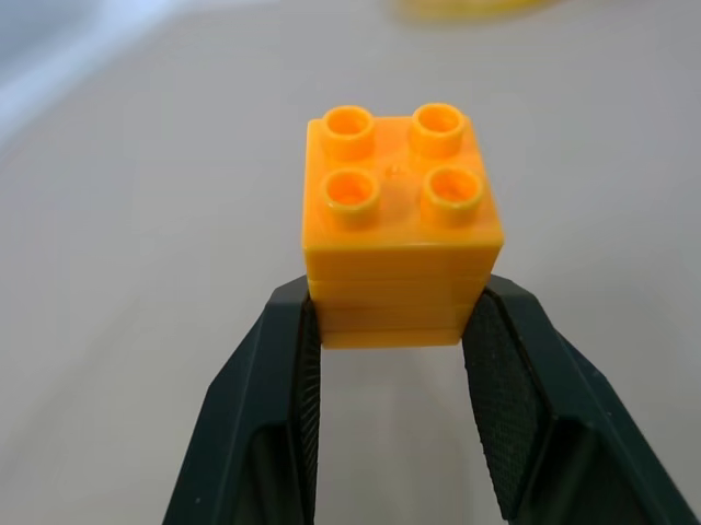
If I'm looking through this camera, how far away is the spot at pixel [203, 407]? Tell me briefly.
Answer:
That's 6.3 cm.
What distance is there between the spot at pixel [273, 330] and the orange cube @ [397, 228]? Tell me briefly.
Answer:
About 2.7 cm.
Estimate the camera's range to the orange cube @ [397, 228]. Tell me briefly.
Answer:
Somewhere near 7.1 cm.
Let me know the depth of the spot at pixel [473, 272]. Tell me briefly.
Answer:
7.5 cm, roughly.
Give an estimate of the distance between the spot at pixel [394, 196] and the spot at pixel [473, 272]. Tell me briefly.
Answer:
It's about 1.9 cm.
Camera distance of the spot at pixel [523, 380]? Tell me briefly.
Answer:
Maybe 6.3 cm.
